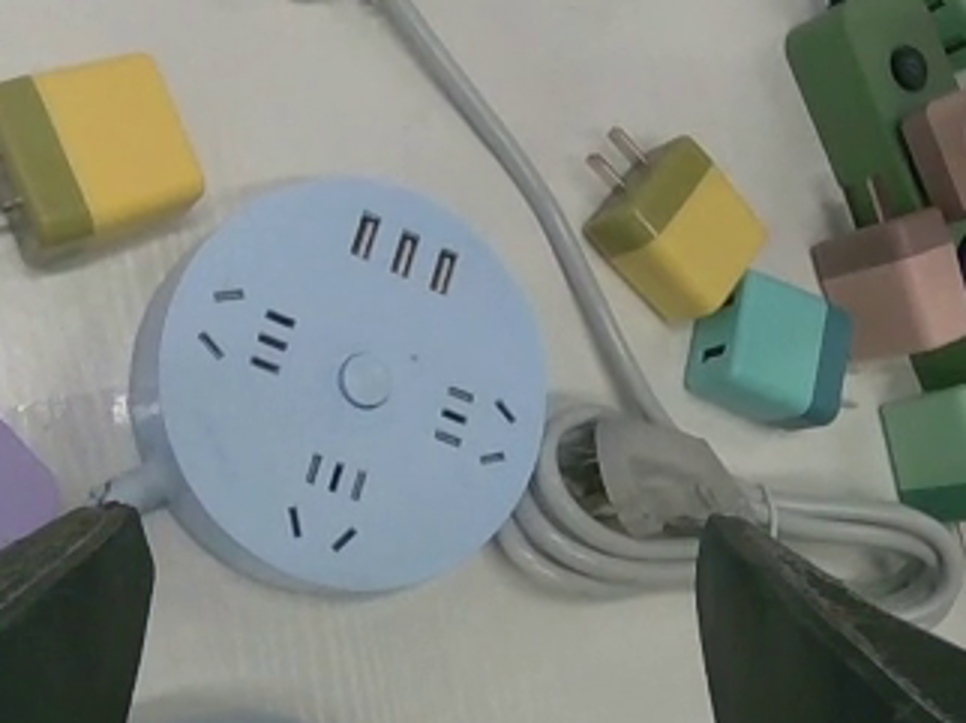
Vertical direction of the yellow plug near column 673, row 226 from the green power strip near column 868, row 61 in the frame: down
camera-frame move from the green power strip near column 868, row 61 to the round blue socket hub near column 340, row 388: 172 mm left, 114 mm down and 105 mm back
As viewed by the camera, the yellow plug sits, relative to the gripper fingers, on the right.
